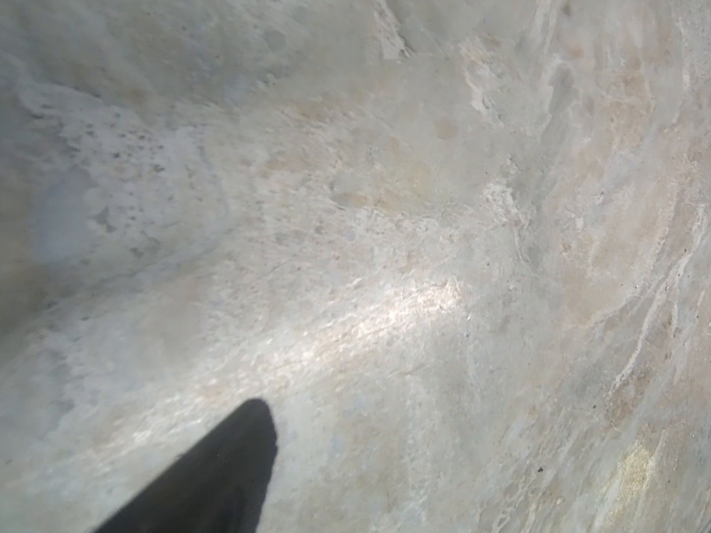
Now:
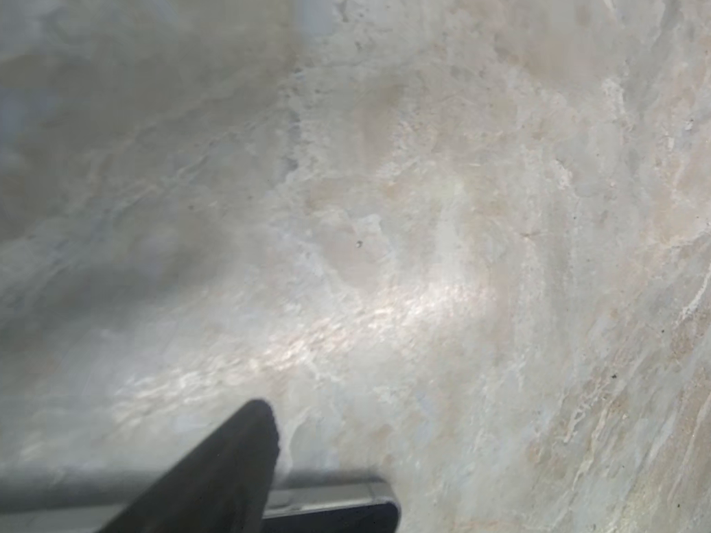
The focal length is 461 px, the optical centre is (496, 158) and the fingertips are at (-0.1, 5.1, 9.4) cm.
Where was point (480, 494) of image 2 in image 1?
out of view
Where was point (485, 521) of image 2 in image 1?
out of view
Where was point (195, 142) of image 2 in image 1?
out of view
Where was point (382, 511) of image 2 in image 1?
out of view
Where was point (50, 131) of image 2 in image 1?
out of view
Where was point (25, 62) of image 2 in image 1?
out of view
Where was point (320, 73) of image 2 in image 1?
[84, 297]
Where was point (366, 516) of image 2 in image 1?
out of view
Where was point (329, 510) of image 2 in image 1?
out of view
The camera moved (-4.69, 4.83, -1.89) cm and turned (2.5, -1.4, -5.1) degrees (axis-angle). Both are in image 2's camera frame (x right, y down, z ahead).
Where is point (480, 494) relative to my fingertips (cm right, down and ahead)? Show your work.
In image 1: out of view, so can't triangulate
Estimated depth ≈ 19.4 cm
Right of the camera ≈ -0.6 cm
Down from the camera ≈ 13.2 cm
Offset = (right, down, depth) - fingertips = (-0.6, 13.2, 19.4) - (-0.1, 5.1, 9.4) = (-0.5, 8.1, 10.0) cm
If I closed now, would that point be between the fingertips? no
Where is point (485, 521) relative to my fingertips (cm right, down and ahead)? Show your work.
In image 1: out of view, so can't triangulate
Estimated depth ≈ 19.8 cm
Right of the camera ≈ -0.4 cm
Down from the camera ≈ 14.6 cm
Offset = (right, down, depth) - fingertips = (-0.4, 14.6, 19.8) - (-0.1, 5.1, 9.4) = (-0.3, 9.5, 10.4) cm
If I closed now, would that point be between the fingertips? no
